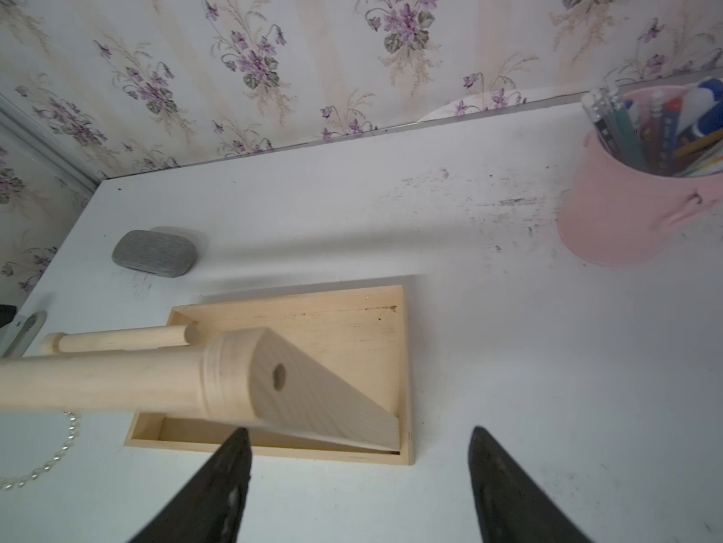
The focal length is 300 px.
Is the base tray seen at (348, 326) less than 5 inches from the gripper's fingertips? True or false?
False.
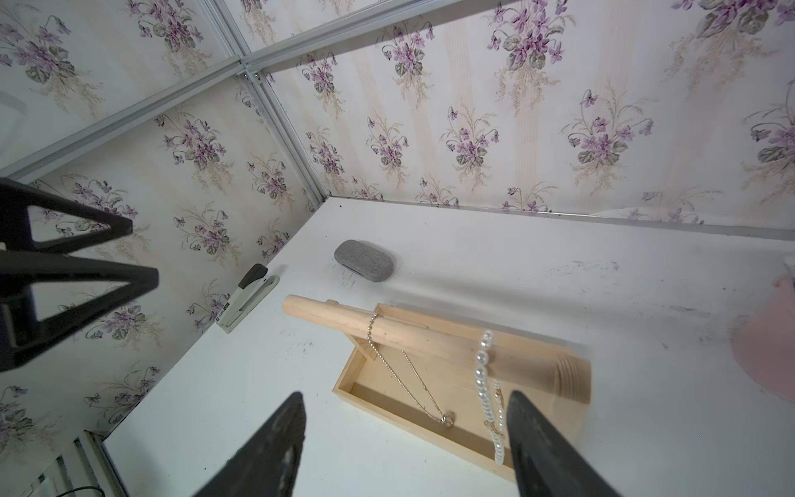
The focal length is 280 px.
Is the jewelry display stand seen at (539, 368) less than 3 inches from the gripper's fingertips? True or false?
False.
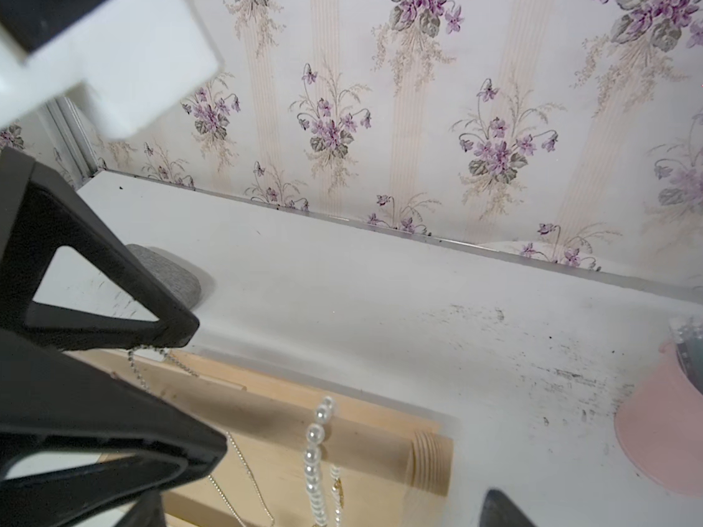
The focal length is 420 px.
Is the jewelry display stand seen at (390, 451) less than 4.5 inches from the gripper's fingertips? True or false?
True.
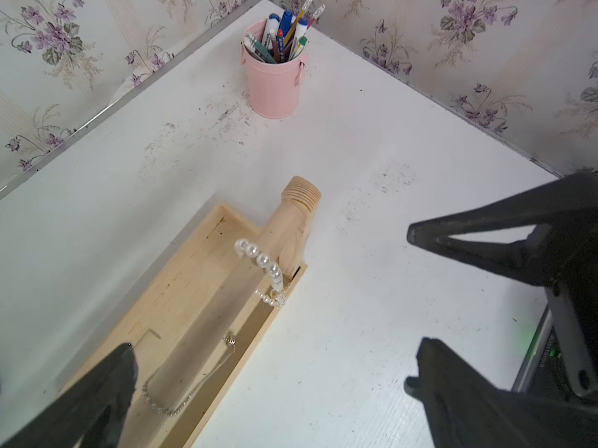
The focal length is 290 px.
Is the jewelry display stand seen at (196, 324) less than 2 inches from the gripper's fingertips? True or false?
False.
